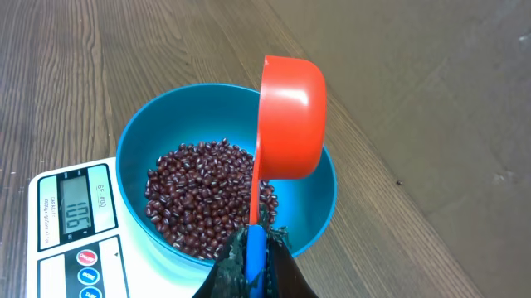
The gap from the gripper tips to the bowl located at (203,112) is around nineteen centimetres.
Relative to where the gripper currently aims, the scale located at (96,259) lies thirteen centimetres to the left and ten centimetres down.
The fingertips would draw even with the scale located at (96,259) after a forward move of eight centimetres.
